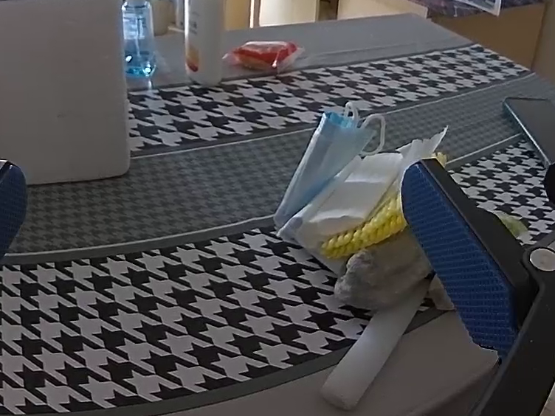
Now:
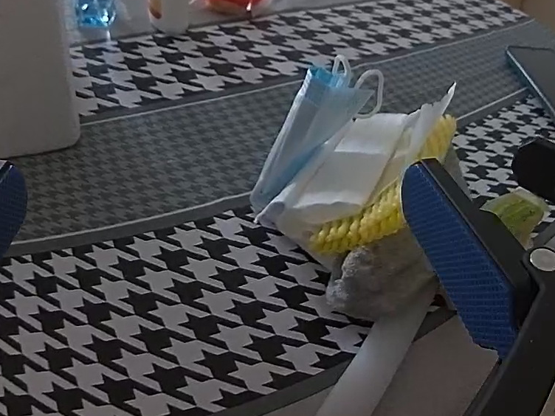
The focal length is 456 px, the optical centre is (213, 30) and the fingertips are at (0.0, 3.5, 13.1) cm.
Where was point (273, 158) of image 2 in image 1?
[293, 185]
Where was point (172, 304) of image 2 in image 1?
[208, 298]
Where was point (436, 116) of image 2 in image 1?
[428, 151]
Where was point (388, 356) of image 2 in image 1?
[384, 340]
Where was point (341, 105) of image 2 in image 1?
[349, 141]
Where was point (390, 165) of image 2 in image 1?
[389, 189]
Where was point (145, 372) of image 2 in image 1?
[185, 349]
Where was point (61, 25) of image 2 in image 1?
[122, 76]
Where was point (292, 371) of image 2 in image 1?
[305, 351]
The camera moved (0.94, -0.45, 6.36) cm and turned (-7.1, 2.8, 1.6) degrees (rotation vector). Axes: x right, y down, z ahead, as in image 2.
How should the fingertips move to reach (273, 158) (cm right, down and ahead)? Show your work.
In image 1: (293, 185)
Lens distortion: too large to triangulate
Depth by eye ≈ 24.8 cm
Right of the camera ≈ 3.4 cm
Down from the camera ≈ 7.2 cm
Offset = (right, down, depth) - fingertips = (3.4, 7.2, 24.8) - (0.0, 3.5, 13.1) = (3.4, 3.7, 11.7) cm
Between the fingers? no
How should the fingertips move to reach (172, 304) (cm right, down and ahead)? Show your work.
In image 1: (208, 298)
Lens distortion: significant, but it mostly cancels in the depth
Corrected for the turn = (208, 298) rotated by (7.1, -2.8, -1.6) degrees = (193, 227)
Parallax in y = 227 - 304 = -77 px
Pixels from centre = 227 - 30 = 197 px
Depth = (focal length × move down - pixels from centre × move ahead) / parallax = (456 × (-0.45) - 197 × 6.36) / (-77) = (-205.2 - 1252.92) / (-77) = -1458.12 / (-77) = 18.9 cm
Right of the camera ≈ -2.0 cm
Down from the camera ≈ 13.1 cm
Offset = (right, down, depth) - fingertips = (-2.0, 13.1, 18.9) - (0.0, 3.5, 13.1) = (-2.0, 9.6, 5.8) cm
Between the fingers? no
